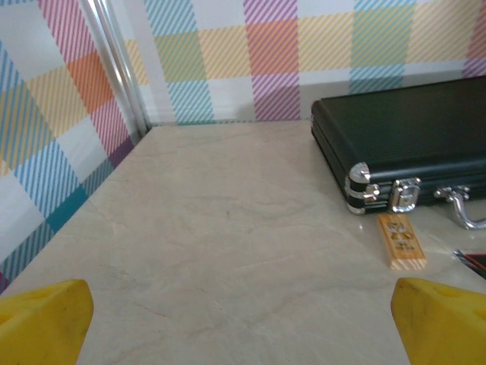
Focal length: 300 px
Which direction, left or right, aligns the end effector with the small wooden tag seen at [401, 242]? right
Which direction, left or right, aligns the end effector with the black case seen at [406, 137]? right
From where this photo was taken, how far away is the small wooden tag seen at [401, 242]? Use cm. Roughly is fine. roughly 28 centimetres
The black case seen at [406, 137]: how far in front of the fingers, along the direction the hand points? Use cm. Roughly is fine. roughly 26 centimetres
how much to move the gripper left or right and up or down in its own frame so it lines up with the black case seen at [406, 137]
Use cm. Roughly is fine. right: 19 centimetres and down: 3 centimetres
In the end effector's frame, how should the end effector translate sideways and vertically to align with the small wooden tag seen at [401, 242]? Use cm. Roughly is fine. right: 15 centimetres and down: 10 centimetres
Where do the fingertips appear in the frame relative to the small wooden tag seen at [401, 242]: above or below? below
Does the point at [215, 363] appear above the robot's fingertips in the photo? no
